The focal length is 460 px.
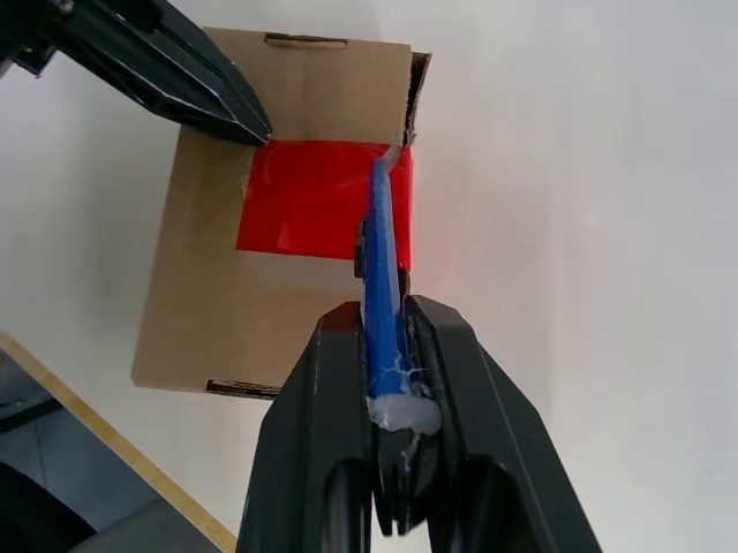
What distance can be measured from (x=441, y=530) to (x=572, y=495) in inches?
0.74

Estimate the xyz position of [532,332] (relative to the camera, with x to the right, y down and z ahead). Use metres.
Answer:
(0.080, 0.026, 0.215)

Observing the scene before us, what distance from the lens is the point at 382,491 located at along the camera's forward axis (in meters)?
0.060

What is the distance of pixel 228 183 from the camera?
0.170 m

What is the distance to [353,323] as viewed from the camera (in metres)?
0.077

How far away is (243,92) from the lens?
0.162m

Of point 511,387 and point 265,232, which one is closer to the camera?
point 511,387

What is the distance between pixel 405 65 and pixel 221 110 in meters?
0.074

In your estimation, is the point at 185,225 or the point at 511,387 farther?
the point at 185,225

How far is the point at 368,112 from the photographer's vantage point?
0.176 m

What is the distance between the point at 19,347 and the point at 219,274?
131mm

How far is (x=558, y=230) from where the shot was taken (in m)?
0.223

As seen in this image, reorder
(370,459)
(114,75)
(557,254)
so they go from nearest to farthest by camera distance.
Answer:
(370,459) < (114,75) < (557,254)

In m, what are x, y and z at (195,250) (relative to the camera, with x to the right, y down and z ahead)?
(-0.060, -0.010, 0.165)

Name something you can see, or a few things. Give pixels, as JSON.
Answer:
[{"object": "slim blue cutter", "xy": [381, 247]}]

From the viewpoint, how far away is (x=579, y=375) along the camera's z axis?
211 mm

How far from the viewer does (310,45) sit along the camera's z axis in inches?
7.16
